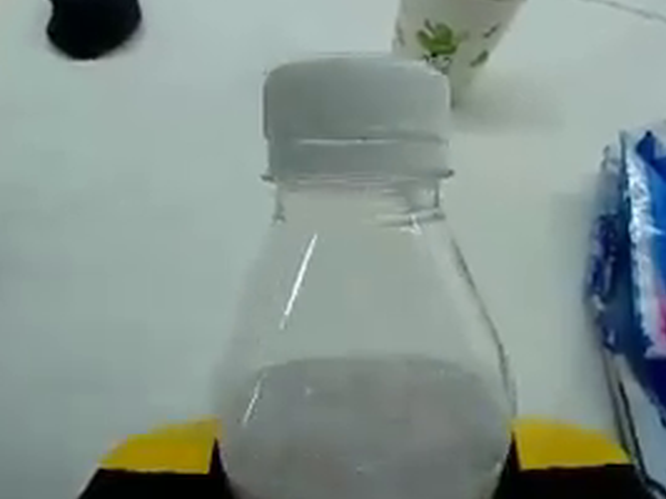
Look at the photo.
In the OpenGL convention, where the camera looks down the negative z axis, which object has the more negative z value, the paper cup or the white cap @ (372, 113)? the paper cup
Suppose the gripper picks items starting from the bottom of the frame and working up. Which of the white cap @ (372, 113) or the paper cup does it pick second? the paper cup
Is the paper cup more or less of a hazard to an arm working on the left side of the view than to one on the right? less
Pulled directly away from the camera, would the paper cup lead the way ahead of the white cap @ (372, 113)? yes
